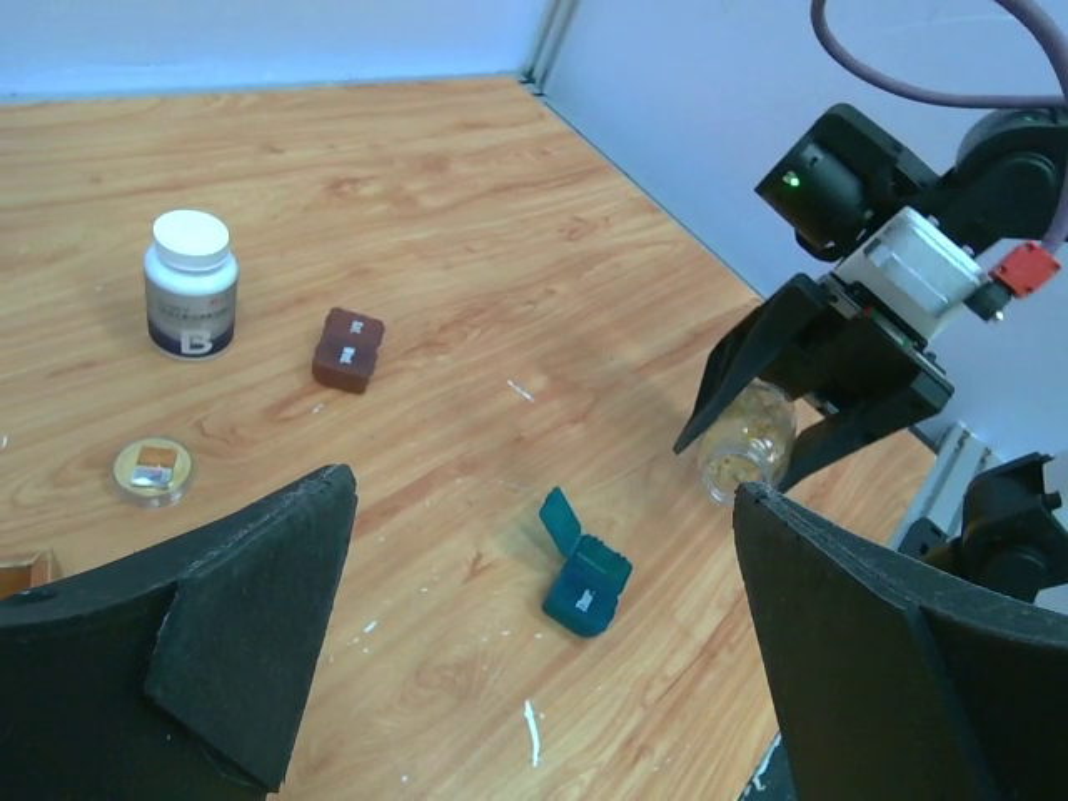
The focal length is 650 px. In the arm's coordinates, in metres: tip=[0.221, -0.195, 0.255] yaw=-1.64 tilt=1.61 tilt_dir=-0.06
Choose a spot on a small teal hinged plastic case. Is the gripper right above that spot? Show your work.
Small teal hinged plastic case: pixel (579, 601)
Going straight down, the gripper lands at: (365, 756)
Offset right in the picture ≈ 0.108 m
Offset up in the picture ≈ 0.093 m
Picture right, in the arm's axes = (cos(yaw), sin(yaw)) = (cos(-1.64), sin(-1.64)) = (-0.069, -0.998)
Picture up, in the arm's axes = (-sin(yaw), cos(yaw)) = (0.998, -0.069)
Move = offset right · picture right + offset up · picture up = 0.108 · (-0.069, -0.998) + 0.093 · (0.998, -0.069) = (0.085, -0.114) m
Goal = tip + move = (0.221, -0.195) + (0.085, -0.114) = (0.306, -0.309) m
Length of the move = √(0.085² + (-0.114)²) = 0.142 m
Lined up (within 0.02 m)? 0.142 ≥ 0.02, so no
